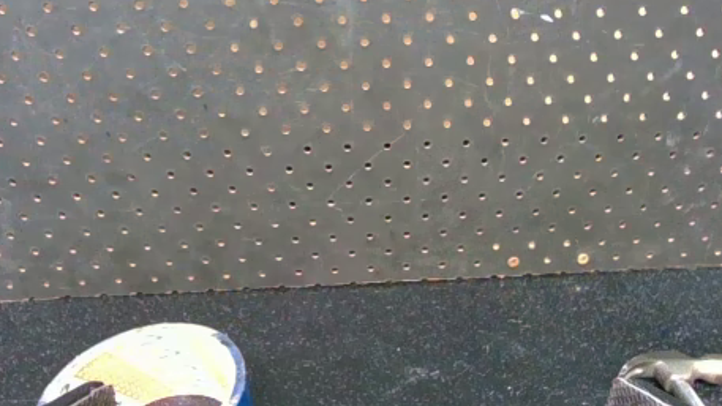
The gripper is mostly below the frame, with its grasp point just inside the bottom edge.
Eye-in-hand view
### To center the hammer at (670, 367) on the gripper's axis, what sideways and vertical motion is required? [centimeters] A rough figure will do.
You'd move 17 centimeters right and 13 centimeters down.

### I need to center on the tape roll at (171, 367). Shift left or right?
left

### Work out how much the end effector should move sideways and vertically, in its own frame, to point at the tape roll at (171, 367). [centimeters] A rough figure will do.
Go 11 centimeters left and 13 centimeters down.

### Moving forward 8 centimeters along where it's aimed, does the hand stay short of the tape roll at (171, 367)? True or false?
True

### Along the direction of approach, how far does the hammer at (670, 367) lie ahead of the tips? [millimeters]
About 146 millimeters, forward only.

